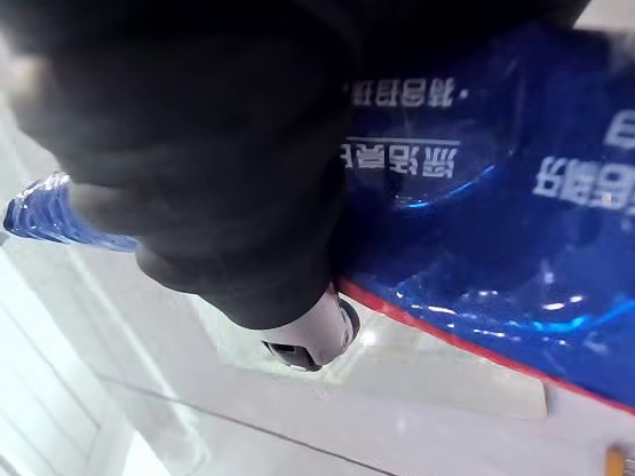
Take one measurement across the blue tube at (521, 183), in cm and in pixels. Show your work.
Physical size ≈ 5.8 cm
Edge pixels: (521, 28), (521, 364)
Apparent size = 364 - 28 = 336 px
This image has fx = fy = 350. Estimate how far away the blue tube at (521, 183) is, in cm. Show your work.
Distance from the camera = focal length · physical size / apparent size = 350 · 5.8 / 336 = 6.0 cm
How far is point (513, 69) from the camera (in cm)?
5.4
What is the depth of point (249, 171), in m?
0.058
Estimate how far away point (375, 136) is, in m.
0.075
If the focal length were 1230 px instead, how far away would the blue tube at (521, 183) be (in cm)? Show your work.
Distance from the camera = focal length · physical size / apparent size = 1230 · 5.8 / 336 = 21.2 cm
